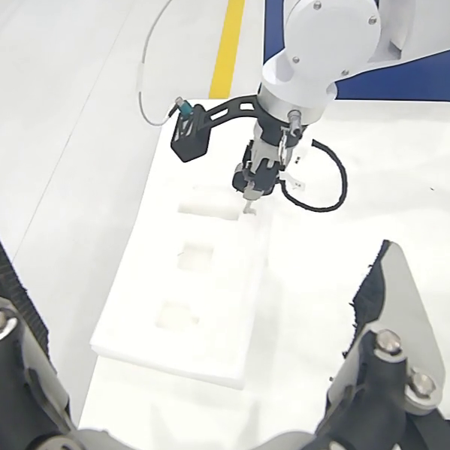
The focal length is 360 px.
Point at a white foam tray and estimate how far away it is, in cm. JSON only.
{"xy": [181, 303], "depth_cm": 48.0}
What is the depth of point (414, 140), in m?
0.632
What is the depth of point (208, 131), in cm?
40.0
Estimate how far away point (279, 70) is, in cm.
35.0
